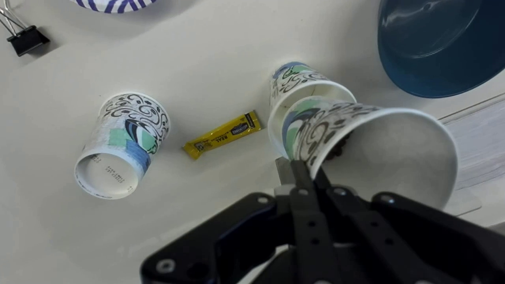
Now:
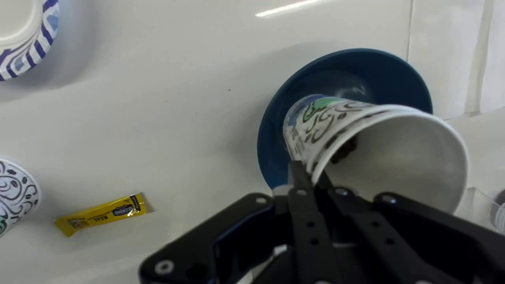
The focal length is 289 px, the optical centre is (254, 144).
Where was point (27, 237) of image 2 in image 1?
[161, 165]
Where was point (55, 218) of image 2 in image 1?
[184, 143]
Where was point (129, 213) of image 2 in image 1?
[245, 131]
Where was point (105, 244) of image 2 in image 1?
[225, 165]
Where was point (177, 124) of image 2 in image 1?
[284, 33]
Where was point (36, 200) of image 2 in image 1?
[167, 128]
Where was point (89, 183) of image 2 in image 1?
[208, 106]
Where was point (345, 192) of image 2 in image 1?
on the gripper
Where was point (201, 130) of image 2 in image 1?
[306, 37]
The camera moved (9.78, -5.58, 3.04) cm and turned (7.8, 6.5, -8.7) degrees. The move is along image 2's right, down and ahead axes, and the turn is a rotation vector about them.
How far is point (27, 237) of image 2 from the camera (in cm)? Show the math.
In image 1: (161, 165)
Lens distortion: small
With the camera's turn undone = (161, 165) rotated by (-7.8, -6.5, 8.7) degrees = (116, 189)
Shift in x = 116 - 27 = 89 px
Pixels from centre = 116 - 254 = -138 px
Depth = (focal length * move right - pixels from centre * move ahead) / shift = (289 * 9.78 - (-138) * 3.04) / 89 = (2826.42 - (-419.52)) / 89 = 3245.94 / 89 = 36.5 cm
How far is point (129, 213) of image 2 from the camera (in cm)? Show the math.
In image 1: (245, 131)
Lens distortion: small
With the camera's turn undone = (245, 131) rotated by (-7.8, -6.5, 8.7) degrees = (211, 167)
Shift in x = 211 - 129 = 82 px
Pixels from centre = 211 - 254 = -43 px
Depth = (focal length * move right - pixels from centre * move ahead) / shift = (289 * 9.78 - (-43) * 3.04) / 82 = (2826.42 - (-130.72)) / 82 = 2957.14 / 82 = 36.1 cm
